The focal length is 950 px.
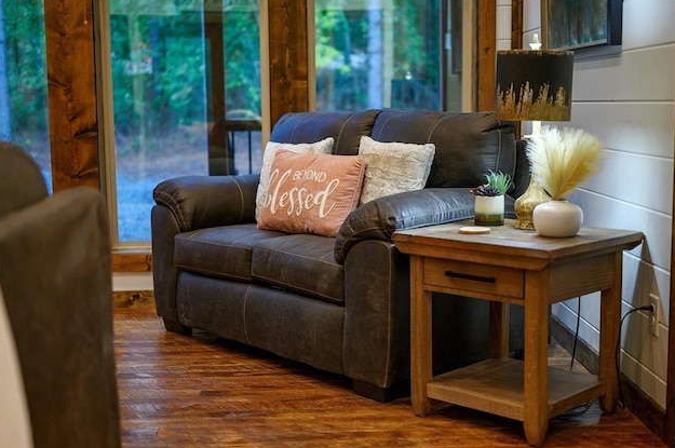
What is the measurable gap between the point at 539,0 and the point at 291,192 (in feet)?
4.68

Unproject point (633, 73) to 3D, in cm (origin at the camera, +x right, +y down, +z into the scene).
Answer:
(94, -48, 302)

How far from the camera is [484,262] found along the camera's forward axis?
110 inches

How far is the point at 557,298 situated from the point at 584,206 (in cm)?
94

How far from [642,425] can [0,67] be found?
3513 millimetres

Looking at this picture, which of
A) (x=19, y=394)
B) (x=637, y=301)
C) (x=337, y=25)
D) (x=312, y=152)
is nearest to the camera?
(x=19, y=394)

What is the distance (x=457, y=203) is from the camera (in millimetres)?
3341

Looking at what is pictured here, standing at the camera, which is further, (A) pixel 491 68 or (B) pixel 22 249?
(A) pixel 491 68

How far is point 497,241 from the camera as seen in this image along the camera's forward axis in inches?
110

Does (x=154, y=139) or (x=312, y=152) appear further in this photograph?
(x=154, y=139)

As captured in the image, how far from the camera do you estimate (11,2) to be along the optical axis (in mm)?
4753

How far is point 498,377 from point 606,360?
34 centimetres

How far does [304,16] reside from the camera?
4711 mm

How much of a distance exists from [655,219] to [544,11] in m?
1.45

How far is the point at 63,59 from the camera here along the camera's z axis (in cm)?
463

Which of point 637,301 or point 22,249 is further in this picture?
point 637,301

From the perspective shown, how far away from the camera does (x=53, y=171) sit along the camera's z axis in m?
4.69

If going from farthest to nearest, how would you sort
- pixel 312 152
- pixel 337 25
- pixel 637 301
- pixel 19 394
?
pixel 337 25 → pixel 312 152 → pixel 637 301 → pixel 19 394

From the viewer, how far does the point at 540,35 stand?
13.6 ft

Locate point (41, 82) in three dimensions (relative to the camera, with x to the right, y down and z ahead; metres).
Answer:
(-1.49, -0.71, 4.79)

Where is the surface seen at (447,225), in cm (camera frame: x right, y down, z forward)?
(37, 0, 320)

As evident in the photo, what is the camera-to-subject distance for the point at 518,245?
2720mm

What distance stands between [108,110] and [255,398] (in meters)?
2.13
